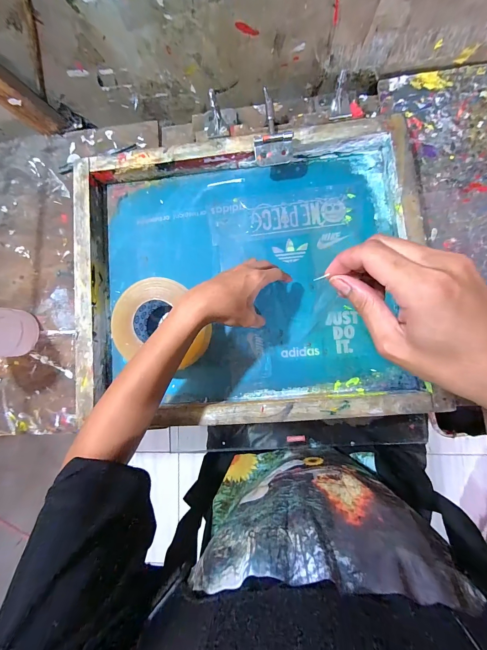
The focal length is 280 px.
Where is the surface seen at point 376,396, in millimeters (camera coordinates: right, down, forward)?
(189, 102, 399)

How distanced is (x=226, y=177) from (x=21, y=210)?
39.8 centimetres

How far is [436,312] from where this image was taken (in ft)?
0.512

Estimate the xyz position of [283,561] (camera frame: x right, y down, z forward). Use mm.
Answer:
(29, 171, 203)

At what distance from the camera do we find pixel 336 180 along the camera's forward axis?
0.480 m

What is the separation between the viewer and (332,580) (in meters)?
0.185

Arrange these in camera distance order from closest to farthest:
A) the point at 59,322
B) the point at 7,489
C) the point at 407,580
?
the point at 407,580 < the point at 59,322 < the point at 7,489

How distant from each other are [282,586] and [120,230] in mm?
528

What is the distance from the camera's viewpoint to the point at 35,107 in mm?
497

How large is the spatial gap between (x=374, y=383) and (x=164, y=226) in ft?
1.451

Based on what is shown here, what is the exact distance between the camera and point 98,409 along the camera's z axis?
12.86 inches

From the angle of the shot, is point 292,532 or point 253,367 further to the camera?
point 253,367

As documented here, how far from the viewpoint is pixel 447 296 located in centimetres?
15.4

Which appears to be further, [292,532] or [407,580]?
[292,532]

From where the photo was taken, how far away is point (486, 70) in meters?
0.480

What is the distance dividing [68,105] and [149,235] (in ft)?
1.040

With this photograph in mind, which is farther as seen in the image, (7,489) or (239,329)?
(7,489)

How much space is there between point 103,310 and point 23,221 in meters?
0.252

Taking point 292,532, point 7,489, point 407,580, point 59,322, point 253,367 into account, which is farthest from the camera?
point 7,489

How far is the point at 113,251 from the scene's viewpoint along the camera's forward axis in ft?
1.643

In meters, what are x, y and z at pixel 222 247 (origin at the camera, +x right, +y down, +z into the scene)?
(-0.037, -0.135, 0.486)

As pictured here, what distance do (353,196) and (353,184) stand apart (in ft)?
0.073

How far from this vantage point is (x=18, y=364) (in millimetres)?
510
